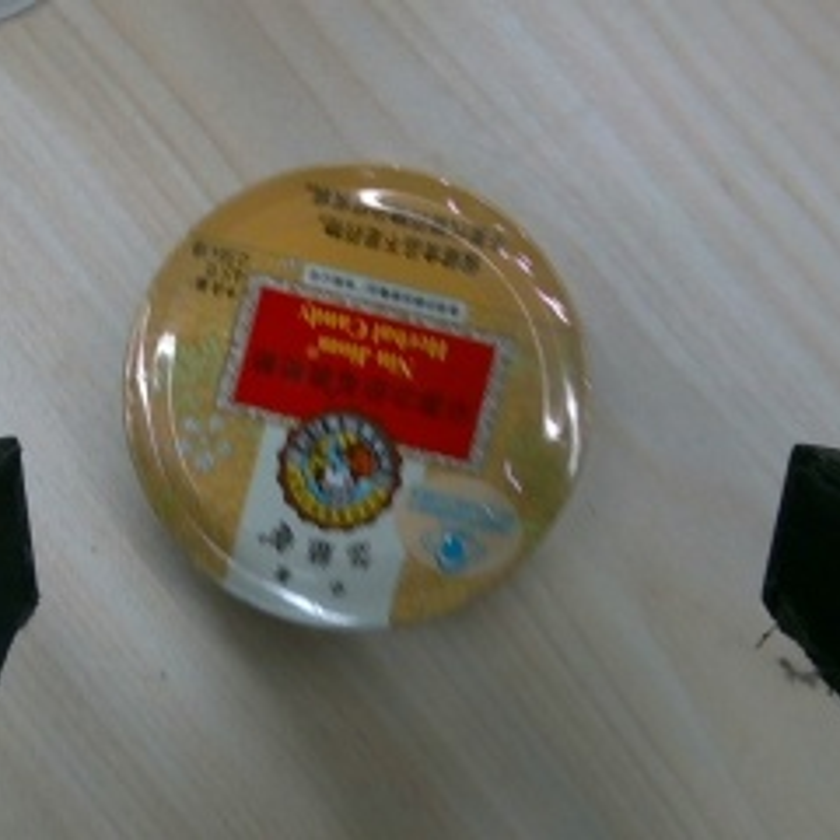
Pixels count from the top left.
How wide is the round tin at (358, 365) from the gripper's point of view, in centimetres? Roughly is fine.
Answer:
7 cm.
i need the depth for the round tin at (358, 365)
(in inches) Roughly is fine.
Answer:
5 in.
